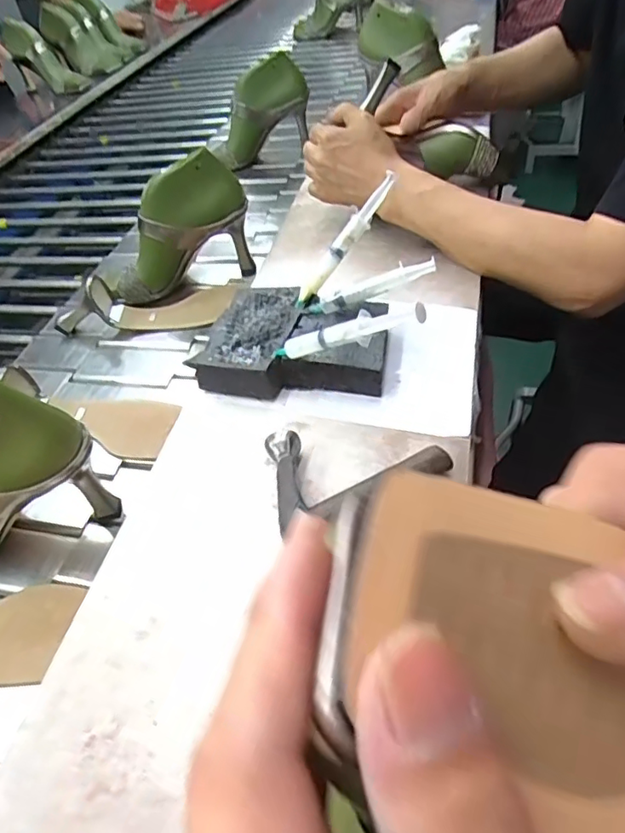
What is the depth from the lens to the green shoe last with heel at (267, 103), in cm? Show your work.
Opposite edges: (284, 51), (235, 170)
Actual span across the view ≈ 22.5 cm
Apparent span = √((284 − 235)² + (170 − 51)²) = 129 px
Focal length ≈ 570 px
Distance from the camera = focal length × actual span / apparent span = 570 × 22.5 / 129 = 99.4 cm
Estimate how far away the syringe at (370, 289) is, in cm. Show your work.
Opposite edges: (310, 313), (435, 263)
Actual span across the view ≈ 12.1 cm
Apparent span = √((435 − 310)² + (313 − 263)²) = 135 px
Distance from the camera = focal length × actual span / apparent span = 570 × 12.1 / 135 = 51.1 cm
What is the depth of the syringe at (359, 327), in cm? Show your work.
Opposite edges: (275, 355), (425, 309)
Actual span across the view ≈ 12.3 cm
Apparent span = √((425 − 275)² + (355 − 309)²) = 157 px
Distance from the camera = focal length × actual span / apparent span = 570 × 12.3 / 157 = 44.7 cm
